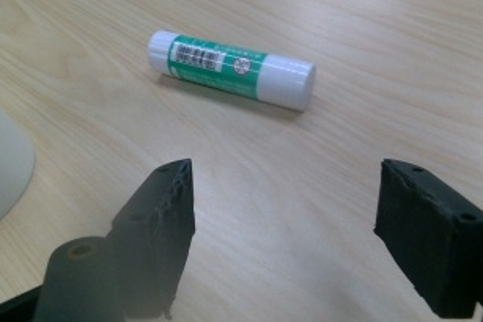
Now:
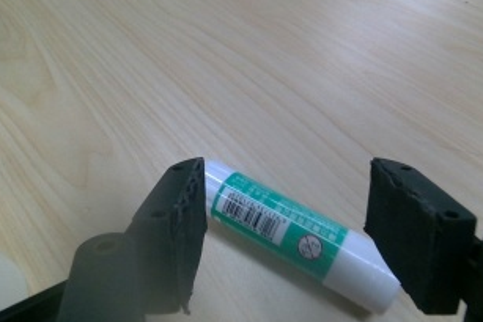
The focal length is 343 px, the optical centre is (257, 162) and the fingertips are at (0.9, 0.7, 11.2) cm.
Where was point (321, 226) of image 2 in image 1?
[249, 55]
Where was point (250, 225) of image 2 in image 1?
[197, 62]
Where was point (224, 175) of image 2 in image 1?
[172, 36]
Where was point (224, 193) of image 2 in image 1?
[174, 49]
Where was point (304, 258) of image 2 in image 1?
[238, 74]
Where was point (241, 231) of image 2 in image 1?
[194, 74]
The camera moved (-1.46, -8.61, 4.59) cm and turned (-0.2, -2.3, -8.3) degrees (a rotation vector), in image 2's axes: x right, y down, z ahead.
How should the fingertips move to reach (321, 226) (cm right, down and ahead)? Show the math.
Match in image 1: (249, 55)
Lens distortion: small
Without the rotation = (249, 55) rotated by (0.2, 2.3, 8.3) degrees = (278, 55)
Disparity in y = 55 - 226 = -171 px
Pixels from centre = 55 - 162 = -107 px
Depth = (focal length * move down - pixels from centre * move ahead) / disparity = (343 * (-8.61) - (-107) * 4.59) / (-171) = (-2953.23 - (-491.13)) / (-171) = -2462.1 / (-171) = 14.4 cm
Right of the camera = (x - centre x) * depth / focal length = (321 - 257) * 14.4 / 343 = 2.7 cm
Down from the camera = (y - centre y) * depth / focal length = (226 - 162) * 14.4 / 343 = 2.7 cm
From the fingertips = (right, down, depth) - fingertips = (2.7, 2.7, 14.4) - (0.9, 0.7, 11.2) = (1.8, 2.0, 3.2) cm
Between the fingers? no
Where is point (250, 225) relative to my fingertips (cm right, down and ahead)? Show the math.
Match in image 1: (197, 62)
Lens distortion: small
Without the rotation = (197, 62) rotated by (0.2, 2.3, 8.3) degrees = (226, 55)
Disparity in y = 55 - 225 = -170 px
Pixels from centre = 55 - 162 = -107 px
Depth = (focal length * move down - pixels from centre * move ahead) / disparity = (343 * (-8.61) - (-107) * 4.59) / (-170) = (-2953.23 - (-491.13)) / (-170) = -2462.1 / (-170) = 14.5 cm
Right of the camera = (x - centre x) * depth / focal length = (250 - 257) * 14.5 / 343 = -0.3 cm
Down from the camera = (y - centre y) * depth / focal length = (225 - 162) * 14.5 / 343 = 2.7 cm
From the fingertips = (right, down, depth) - fingertips = (-0.3, 2.7, 14.5) - (0.9, 0.7, 11.2) = (-1.2, 2.0, 3.3) cm
Between the fingers? no
